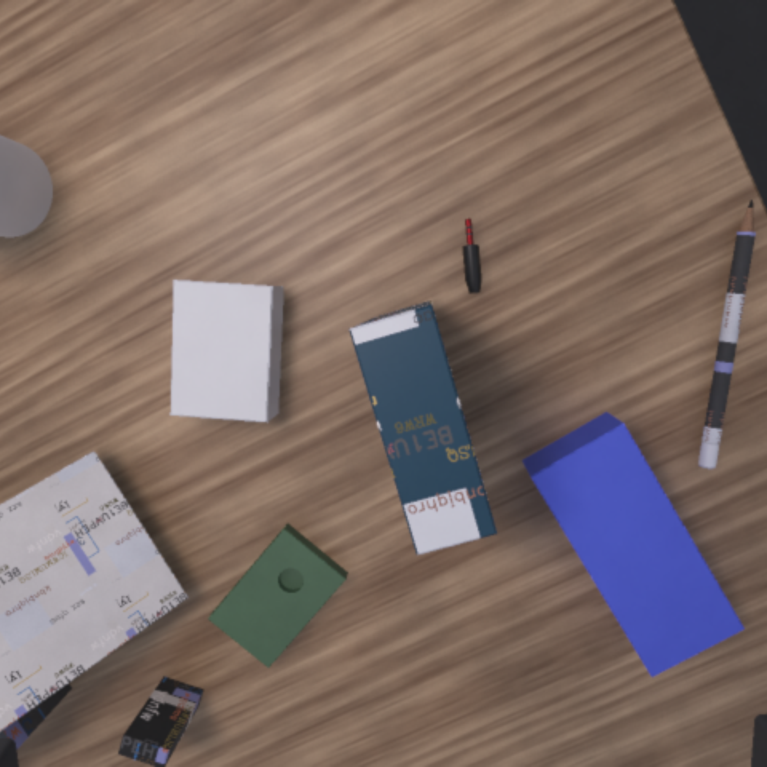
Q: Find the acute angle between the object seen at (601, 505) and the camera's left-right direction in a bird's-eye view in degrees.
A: 58 degrees
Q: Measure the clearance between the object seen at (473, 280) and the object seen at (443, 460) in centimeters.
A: 2.1 centimeters
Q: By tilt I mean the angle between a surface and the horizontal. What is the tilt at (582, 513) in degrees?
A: 0 degrees
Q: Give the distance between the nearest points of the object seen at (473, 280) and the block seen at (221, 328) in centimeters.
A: 9.9 centimeters
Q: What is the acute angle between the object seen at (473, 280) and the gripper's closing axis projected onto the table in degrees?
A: 85 degrees
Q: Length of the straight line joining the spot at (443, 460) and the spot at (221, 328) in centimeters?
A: 17.1 centimeters
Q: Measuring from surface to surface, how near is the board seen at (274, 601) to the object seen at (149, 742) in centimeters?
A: 4.1 centimeters
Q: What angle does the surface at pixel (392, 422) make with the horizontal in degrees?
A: 0 degrees
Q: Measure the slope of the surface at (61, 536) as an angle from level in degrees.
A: 33 degrees
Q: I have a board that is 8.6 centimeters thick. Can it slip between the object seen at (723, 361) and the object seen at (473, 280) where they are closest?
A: Yep
